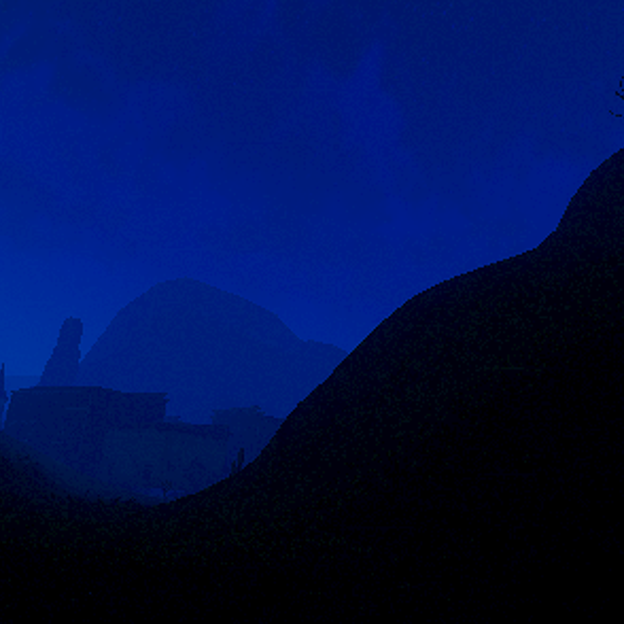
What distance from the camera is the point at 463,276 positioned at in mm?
31662

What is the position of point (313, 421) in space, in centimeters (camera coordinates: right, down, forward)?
(6, 416, 2671)

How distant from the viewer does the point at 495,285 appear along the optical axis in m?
27.0

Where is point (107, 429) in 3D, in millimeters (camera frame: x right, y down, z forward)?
(-24017, 13674, 82436)

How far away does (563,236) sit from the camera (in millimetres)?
32281

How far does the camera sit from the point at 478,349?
21.8m

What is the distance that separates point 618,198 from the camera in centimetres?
3287

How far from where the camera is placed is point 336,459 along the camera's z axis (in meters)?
22.3

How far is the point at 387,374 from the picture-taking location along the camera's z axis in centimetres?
2604

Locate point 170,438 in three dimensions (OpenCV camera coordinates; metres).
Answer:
(-15.50, 13.76, 77.20)

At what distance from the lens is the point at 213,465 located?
82442 mm

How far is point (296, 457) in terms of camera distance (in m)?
24.7
